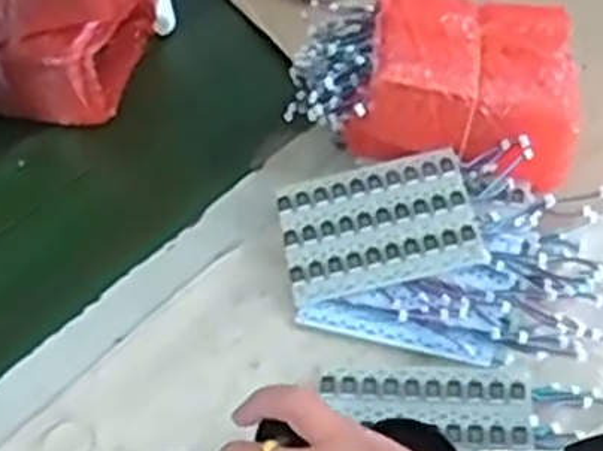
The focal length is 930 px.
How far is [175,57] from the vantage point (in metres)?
0.812

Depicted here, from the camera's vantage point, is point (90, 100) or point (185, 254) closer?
point (185, 254)

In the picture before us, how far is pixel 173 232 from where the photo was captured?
0.666 meters

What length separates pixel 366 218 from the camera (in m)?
0.628

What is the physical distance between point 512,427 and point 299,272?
0.570 feet

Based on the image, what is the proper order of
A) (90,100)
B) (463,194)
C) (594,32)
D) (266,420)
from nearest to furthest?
(266,420), (463,194), (90,100), (594,32)

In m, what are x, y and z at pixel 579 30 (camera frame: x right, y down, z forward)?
(0.262, -0.183, 0.868)

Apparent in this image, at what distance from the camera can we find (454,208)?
2.025 feet

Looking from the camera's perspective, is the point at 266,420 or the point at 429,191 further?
the point at 429,191

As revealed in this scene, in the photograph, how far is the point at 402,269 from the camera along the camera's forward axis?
0.602m

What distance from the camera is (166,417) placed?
0.558 meters

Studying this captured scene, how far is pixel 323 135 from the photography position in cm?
71.3

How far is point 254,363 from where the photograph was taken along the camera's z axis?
583mm

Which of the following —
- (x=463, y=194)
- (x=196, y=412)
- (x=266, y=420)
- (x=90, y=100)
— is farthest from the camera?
(x=90, y=100)

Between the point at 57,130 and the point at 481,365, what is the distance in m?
0.397

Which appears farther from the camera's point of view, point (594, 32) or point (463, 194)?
point (594, 32)

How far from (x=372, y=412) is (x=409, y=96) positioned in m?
0.215

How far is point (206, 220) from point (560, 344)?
26.3 centimetres

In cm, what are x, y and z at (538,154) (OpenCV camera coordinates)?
(16.6, -5.0, 64.5)

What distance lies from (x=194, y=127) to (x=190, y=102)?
3.1cm

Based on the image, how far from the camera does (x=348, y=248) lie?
2.019ft

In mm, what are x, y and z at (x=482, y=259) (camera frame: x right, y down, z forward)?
(119, 22, 599)

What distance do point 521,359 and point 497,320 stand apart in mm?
29
